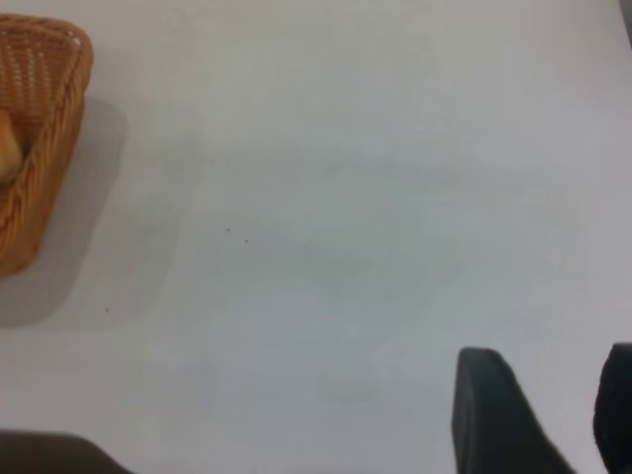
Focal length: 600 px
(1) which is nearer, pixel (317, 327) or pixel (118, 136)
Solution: Pixel (317, 327) is the nearer one.
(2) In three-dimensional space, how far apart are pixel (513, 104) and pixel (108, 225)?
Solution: Just about 0.346 meters.
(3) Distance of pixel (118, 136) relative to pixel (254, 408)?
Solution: roughly 0.241 meters
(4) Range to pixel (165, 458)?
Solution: I'd estimate 0.372 meters.
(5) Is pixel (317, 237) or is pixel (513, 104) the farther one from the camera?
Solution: The farther one is pixel (513, 104).
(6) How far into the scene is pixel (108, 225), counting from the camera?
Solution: Its depth is about 0.443 meters.
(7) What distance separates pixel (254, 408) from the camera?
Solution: Around 0.388 meters.
